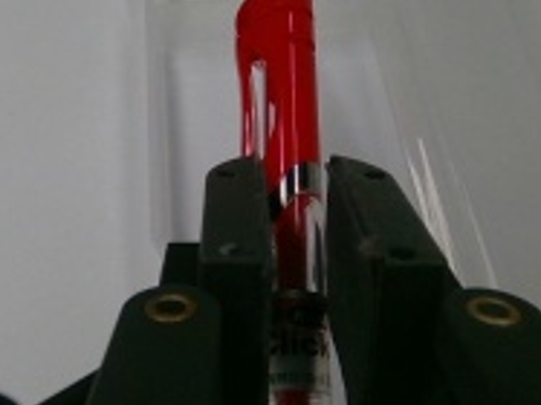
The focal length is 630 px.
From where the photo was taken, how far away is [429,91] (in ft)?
0.625

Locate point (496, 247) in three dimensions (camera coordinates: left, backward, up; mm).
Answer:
(-58, -169, -11)

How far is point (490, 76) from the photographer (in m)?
0.173

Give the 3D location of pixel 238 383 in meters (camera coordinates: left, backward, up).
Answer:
(0.004, -0.074, -0.021)

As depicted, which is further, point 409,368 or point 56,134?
point 56,134

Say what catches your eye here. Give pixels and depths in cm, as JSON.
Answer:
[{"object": "red pen", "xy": [282, 88], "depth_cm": 9.8}, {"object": "case", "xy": [198, 88], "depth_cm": 19.1}]

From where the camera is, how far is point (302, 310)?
86 millimetres

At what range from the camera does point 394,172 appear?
17.8 centimetres

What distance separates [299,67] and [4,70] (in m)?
0.131

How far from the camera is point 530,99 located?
16.2 centimetres

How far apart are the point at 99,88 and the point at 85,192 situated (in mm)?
36

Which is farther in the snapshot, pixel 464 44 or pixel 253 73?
pixel 464 44

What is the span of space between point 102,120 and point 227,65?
0.042 meters

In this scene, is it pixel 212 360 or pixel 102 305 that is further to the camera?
pixel 102 305

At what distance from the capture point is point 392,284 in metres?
0.070

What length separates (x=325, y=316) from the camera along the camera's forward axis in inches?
3.47

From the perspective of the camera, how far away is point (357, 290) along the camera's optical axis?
0.076 m

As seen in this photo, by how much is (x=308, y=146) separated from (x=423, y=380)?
38 millimetres
